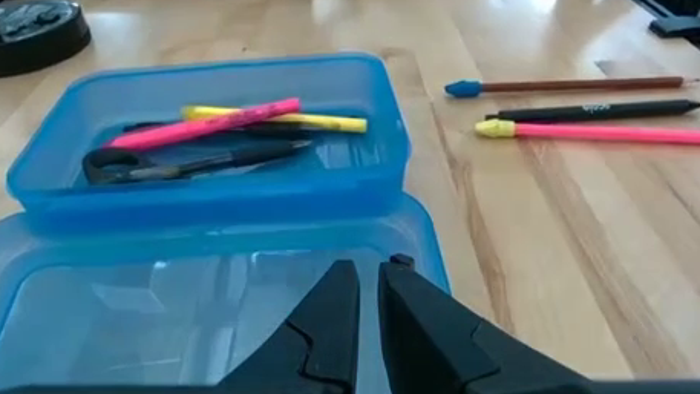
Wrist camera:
Find the real distance, not the image one, between the spot at pixel (530, 157) and the spot at pixel (123, 218).
A. 403 mm
B. 240 mm
=> B.
I want to know how far the spot at pixel (434, 259) is from the spot at pixel (490, 354).
A. 150 mm
B. 88 mm
C. 52 mm
=> A.
How far away does the spot at pixel (490, 354) sit from the point where this was shot?
A. 67 mm
B. 288 mm
C. 139 mm
=> A.
